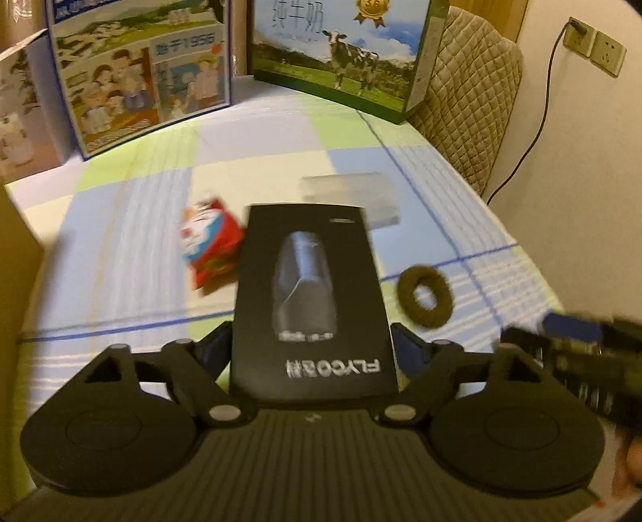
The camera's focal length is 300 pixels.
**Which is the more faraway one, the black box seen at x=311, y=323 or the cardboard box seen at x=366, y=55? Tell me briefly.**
The cardboard box, by depth.

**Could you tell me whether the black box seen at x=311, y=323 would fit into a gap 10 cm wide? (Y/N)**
Y

